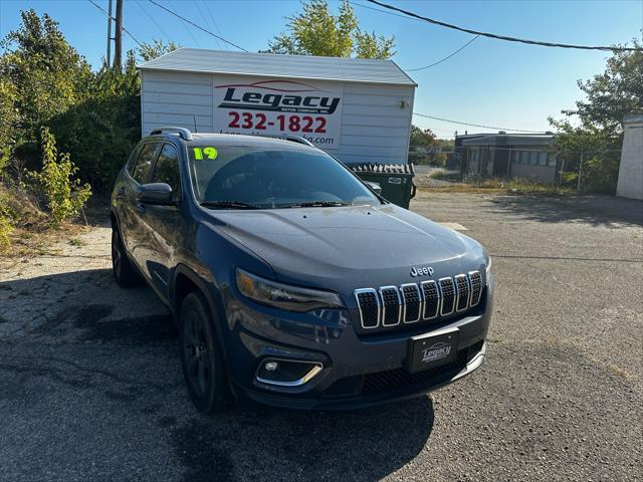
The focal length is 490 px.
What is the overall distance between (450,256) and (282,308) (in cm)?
109

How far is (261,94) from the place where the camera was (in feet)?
36.4

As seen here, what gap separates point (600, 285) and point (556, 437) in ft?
13.5

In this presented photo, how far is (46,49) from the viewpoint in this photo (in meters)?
22.0

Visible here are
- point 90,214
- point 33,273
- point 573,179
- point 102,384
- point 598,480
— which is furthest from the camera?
point 573,179

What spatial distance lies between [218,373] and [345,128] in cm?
917

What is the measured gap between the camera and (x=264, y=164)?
3957 mm

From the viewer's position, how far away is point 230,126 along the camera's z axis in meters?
11.2

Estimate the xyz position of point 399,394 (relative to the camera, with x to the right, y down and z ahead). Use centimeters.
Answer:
(42, 82, 261)

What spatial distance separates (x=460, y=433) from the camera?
9.78 ft

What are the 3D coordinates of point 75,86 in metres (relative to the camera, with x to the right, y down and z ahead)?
(-6.29, -3.95, 12.50)

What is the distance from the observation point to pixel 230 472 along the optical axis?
254cm

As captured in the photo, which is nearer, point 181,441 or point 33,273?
point 181,441

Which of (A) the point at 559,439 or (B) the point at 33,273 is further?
(B) the point at 33,273

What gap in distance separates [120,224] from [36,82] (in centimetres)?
817

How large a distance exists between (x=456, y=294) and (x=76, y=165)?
10965 millimetres

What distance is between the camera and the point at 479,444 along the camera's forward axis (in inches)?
113

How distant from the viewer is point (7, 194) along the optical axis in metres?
7.95

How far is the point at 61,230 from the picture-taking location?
8.42 meters

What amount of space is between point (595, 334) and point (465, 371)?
2508 mm

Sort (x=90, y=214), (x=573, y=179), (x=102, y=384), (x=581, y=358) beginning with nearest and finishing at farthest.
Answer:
(x=102, y=384) → (x=581, y=358) → (x=90, y=214) → (x=573, y=179)

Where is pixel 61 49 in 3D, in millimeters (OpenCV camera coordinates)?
(-10195, -7513, 19172)

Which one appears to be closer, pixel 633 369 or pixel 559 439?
pixel 559 439
